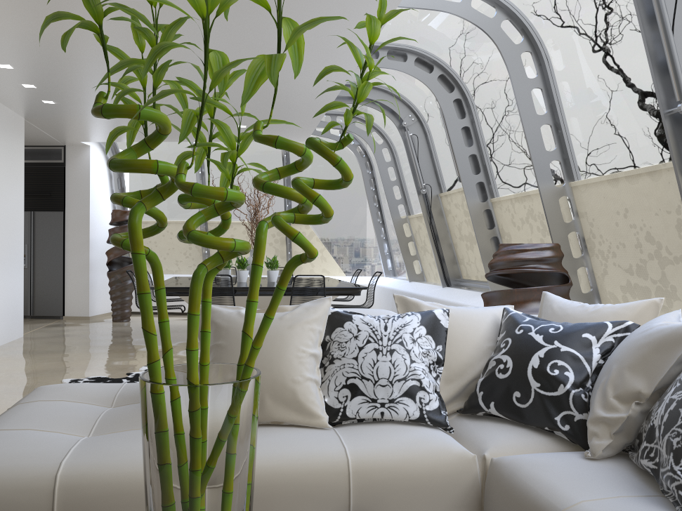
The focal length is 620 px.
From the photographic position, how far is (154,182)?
1140 cm

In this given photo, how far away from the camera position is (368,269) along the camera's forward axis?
456 inches

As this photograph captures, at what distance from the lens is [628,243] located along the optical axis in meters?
4.44

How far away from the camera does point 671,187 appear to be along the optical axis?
12.7 feet

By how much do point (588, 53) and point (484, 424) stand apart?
3.10 m

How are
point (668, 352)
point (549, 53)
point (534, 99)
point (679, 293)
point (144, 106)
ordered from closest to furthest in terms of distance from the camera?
1. point (144, 106)
2. point (668, 352)
3. point (679, 293)
4. point (549, 53)
5. point (534, 99)

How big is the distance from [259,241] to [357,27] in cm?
41

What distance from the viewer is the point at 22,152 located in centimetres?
824

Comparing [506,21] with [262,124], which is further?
[506,21]

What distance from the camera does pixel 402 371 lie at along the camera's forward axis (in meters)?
2.43

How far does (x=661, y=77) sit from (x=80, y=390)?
11.2ft

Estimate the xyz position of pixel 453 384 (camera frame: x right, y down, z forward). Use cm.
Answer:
(47, 54, 262)

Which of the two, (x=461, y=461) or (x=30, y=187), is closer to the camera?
(x=461, y=461)

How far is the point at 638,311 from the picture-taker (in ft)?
8.47

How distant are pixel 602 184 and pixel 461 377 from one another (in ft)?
8.49

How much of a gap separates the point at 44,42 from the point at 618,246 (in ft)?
16.1

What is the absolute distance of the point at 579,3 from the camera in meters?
4.26

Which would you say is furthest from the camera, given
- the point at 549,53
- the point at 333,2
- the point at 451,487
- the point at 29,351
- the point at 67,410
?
the point at 29,351

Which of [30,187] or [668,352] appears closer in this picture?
[668,352]

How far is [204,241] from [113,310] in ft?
32.5

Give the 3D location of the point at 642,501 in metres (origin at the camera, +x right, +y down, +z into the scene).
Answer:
(0.82, 0.67, 1.68)

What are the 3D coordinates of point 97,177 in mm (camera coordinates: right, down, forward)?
(-4149, -1332, 10660)

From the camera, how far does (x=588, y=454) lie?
198 centimetres
